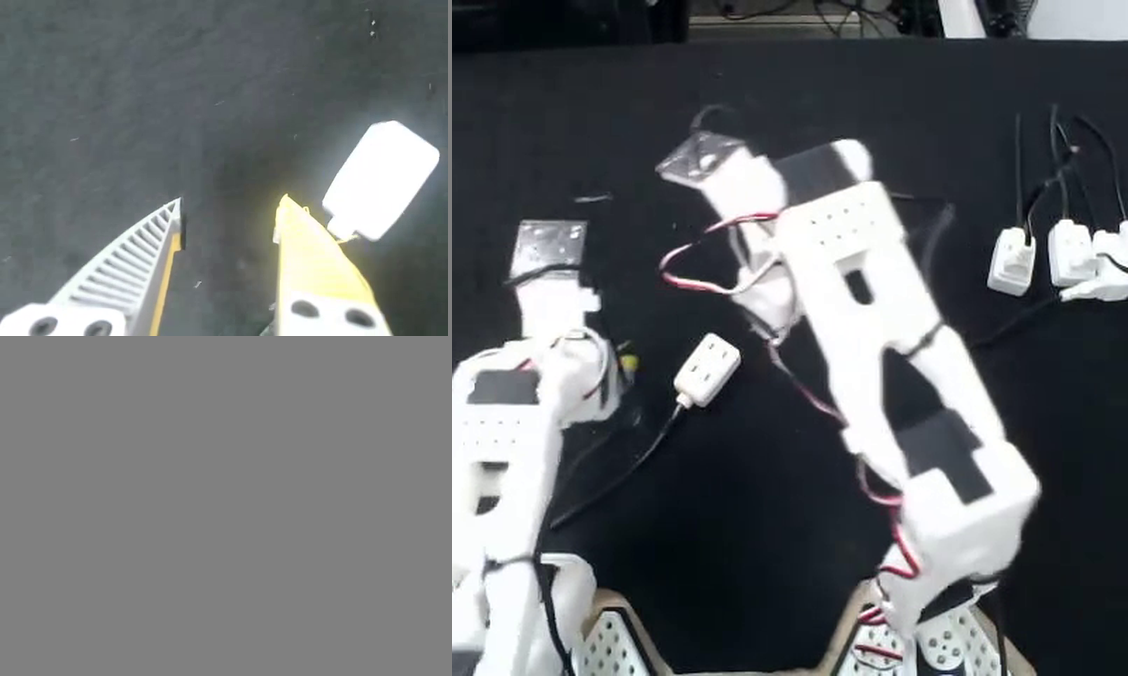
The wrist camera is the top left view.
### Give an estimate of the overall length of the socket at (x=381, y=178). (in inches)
close to 2.5 inches

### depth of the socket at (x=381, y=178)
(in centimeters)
Around 15.2 centimeters.

